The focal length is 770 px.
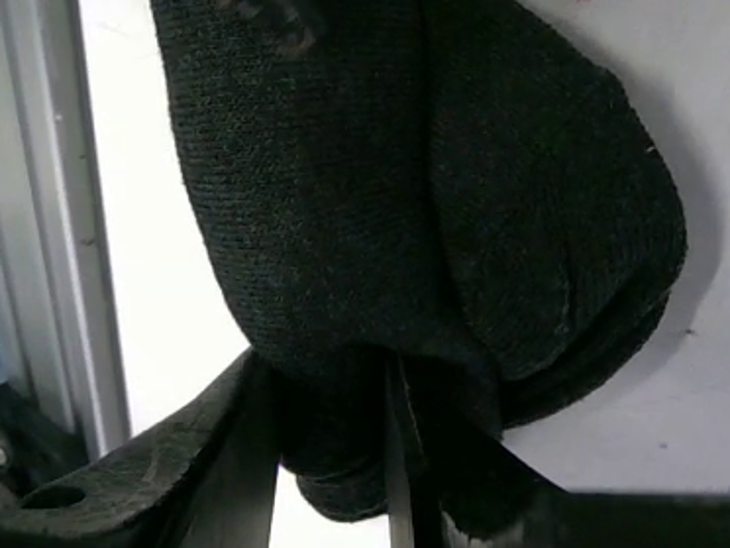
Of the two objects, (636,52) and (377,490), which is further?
(377,490)

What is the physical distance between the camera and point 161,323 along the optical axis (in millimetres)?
226

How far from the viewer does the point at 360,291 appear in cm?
11.7

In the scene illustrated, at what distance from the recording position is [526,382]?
0.430ft

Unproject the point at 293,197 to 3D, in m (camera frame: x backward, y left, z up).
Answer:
(-0.112, 0.010, 0.011)

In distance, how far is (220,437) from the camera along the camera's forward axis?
0.314 feet

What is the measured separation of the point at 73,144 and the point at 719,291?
0.171 m

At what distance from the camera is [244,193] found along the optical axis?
11.4 cm

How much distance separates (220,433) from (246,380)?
0.022 meters

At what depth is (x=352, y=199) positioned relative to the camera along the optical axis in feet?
0.372

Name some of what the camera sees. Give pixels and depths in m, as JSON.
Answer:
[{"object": "black socks", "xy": [424, 167], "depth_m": 0.118}]

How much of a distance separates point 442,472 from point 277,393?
5.2 cm

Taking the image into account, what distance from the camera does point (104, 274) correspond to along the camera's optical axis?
0.776 feet

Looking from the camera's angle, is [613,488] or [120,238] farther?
[120,238]

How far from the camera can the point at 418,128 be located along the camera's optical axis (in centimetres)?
11.6

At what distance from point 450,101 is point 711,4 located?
0.037 meters

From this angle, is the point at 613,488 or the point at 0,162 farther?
the point at 0,162

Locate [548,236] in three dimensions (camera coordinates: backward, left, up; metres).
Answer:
(-0.115, -0.027, 0.006)
